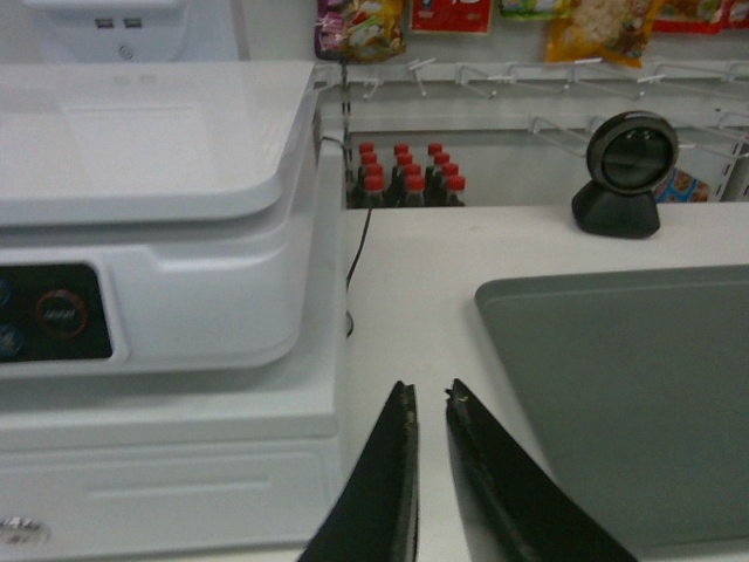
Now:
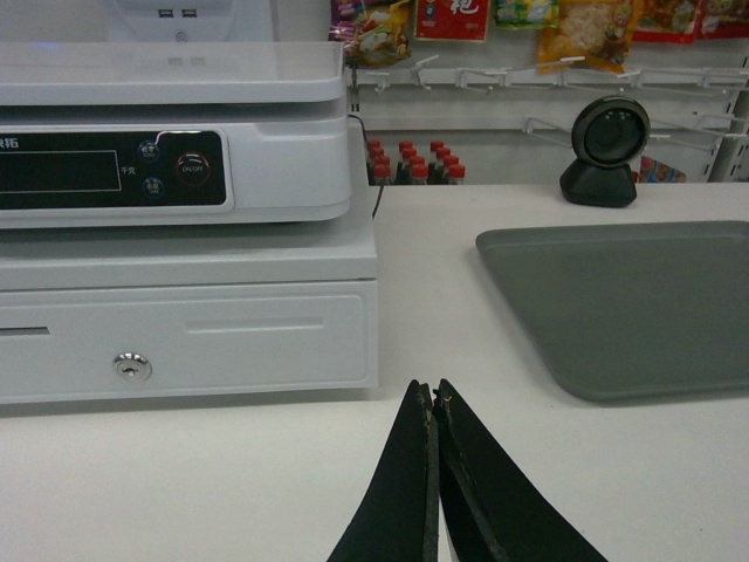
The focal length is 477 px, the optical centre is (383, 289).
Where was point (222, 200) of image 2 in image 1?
[109, 353]
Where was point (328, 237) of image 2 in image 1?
[271, 370]
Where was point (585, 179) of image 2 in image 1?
[601, 206]
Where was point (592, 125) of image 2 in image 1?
[611, 146]
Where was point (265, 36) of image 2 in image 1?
[227, 48]
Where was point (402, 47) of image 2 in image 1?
[395, 41]
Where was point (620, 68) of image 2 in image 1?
[638, 62]
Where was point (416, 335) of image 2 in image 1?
hidden
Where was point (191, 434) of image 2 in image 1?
out of view
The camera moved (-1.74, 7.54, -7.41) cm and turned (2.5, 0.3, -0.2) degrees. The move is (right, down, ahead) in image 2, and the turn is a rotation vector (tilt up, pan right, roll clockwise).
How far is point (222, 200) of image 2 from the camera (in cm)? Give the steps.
Same point in image 1: (109, 353)
Lens distortion: small
With the camera's turn undone = (109, 353) rotated by (-2.5, -0.3, 0.2) degrees = (104, 374)
Parallax in y = 374 − 200 = 174 px
Pixels from centre = 374 − 289 = 85 px
Depth = (focal length × move down − pixels from centre × move ahead) / parallax = (477 × 7.54 − 85 × (-7.41)) / 174 = (3596.58 − (-629.85)) / 174 = 4226.43 / 174 = 24.3 cm
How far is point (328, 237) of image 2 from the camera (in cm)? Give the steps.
Same point in image 1: (271, 370)
Lens distortion: small
With the camera's turn undone = (271, 370) rotated by (-2.5, -0.3, 0.2) degrees = (267, 391)
Parallax in y = 391 − 237 = 154 px
Pixels from centre = 391 − 289 = 102 px
Depth = (focal length × move down − pixels from centre × move ahead) / parallax = (477 × 7.54 − 102 × (-7.41)) / 154 = (3596.58 − (-755.82)) / 154 = 4352.4 / 154 = 28.3 cm
